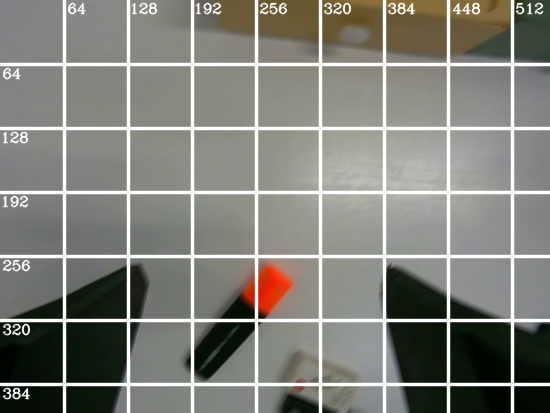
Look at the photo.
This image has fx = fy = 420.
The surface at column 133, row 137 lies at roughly 32.0 centimeters from the camera.
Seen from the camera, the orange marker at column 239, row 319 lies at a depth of 31.8 centimeters.
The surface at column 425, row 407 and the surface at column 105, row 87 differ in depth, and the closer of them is the surface at column 425, row 407.
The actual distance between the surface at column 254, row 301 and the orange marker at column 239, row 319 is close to 1.8 centimeters.
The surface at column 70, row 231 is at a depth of 32.0 centimeters.
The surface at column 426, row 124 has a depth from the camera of 33.7 centimeters.
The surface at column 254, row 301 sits 31.8 centimeters from the camera.
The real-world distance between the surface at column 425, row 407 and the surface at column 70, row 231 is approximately 29.3 centimeters.
